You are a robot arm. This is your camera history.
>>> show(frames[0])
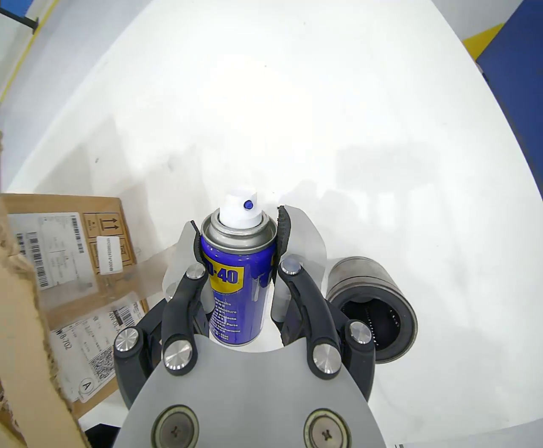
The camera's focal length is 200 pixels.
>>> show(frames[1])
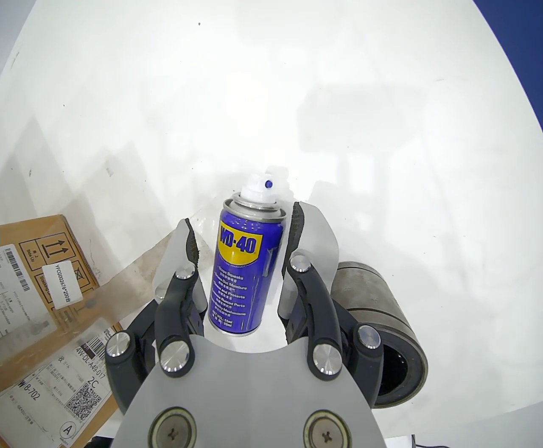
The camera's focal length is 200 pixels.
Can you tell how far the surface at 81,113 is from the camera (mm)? Approximately 204 mm
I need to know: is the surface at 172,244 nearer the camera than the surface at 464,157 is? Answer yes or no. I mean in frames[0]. No
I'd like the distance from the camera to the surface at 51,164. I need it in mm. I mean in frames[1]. Approximately 234 mm
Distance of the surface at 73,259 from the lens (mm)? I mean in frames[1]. Approximately 248 mm
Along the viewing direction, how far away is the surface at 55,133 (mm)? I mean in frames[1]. Approximately 222 mm
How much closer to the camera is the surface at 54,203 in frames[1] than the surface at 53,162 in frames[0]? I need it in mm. 121 mm
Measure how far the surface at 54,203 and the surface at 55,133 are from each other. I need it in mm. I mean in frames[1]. Approximately 84 mm
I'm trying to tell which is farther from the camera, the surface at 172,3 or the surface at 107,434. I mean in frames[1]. The surface at 107,434
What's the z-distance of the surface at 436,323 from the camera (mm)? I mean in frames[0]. Approximately 158 mm
